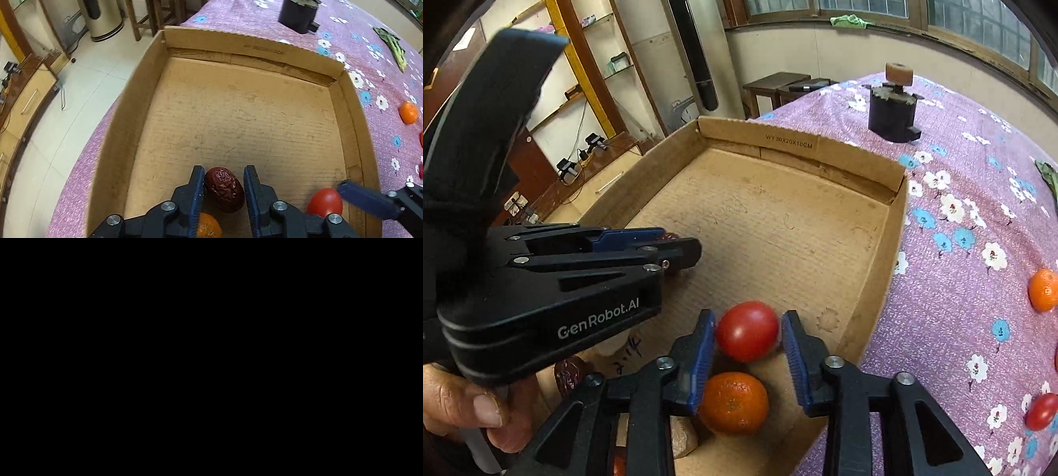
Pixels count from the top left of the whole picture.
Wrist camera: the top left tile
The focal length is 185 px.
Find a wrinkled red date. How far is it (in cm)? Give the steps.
Position in the image: (224, 189)
Endpoints: (211, 197), (239, 181)
Span in the image = sqrt((239 - 211)^2 + (197 - 181)^2) = 32 px
Actual span ≈ 2.0 cm
Depth = focal length * actual span / span in the image = 185 * 2.0 / 32 = 11.6 cm
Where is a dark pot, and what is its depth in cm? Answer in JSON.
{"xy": [298, 9], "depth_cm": 22.3}
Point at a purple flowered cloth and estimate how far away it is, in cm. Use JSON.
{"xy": [367, 26], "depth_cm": 34.4}
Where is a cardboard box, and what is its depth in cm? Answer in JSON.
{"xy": [238, 52], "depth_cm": 17.5}
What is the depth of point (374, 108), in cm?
19.7
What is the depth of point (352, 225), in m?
0.120
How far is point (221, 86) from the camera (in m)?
0.174
